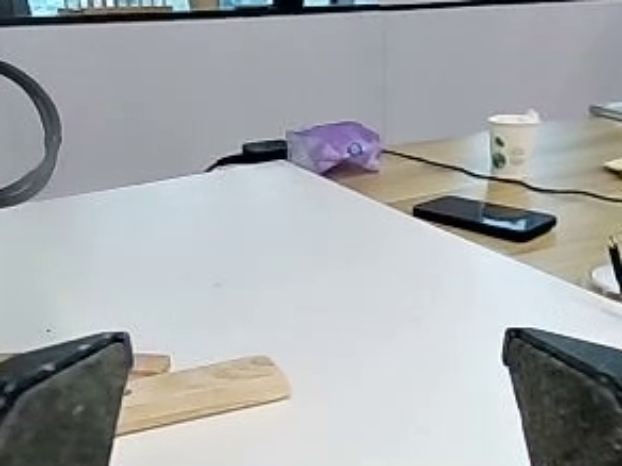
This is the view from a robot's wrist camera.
For this image, is the camera closer to the spot at pixel (15, 464) or not, when compared with the spot at pixel (561, 339)? yes
For this image, is the camera closer to the spot at pixel (3, 428) or not, when compared with the spot at pixel (103, 460)? yes
For this image, is the camera closer to the spot at pixel (282, 175) or not, when compared with the spot at pixel (595, 439)? no
What is the Euclidean distance between the spot at pixel (103, 460) and the spot at pixel (15, 464)? around 2.6 cm
Quick one: depth of the spot at pixel (461, 241)? around 69.0 cm
